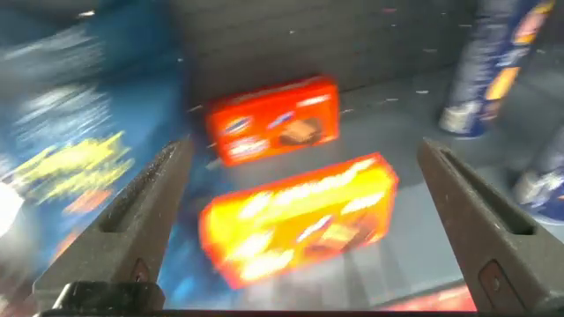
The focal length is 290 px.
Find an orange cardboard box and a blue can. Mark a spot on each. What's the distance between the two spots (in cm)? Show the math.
Orange cardboard box: pixel (269, 121), depth ~ 41.3 cm
Blue can: pixel (509, 21), depth ~ 31.3 cm
Offset in the image plane ~ 28.0 cm
Depth offset = 41.3 - 31.3 = 10.0 cm
Distance = sqrt(offset in the image plane**2 + depth offset**2) = sqrt(28.0**2 + 10.0**2) = 29.7 cm
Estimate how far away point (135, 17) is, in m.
0.265
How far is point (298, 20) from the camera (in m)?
0.373
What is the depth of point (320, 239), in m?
0.303
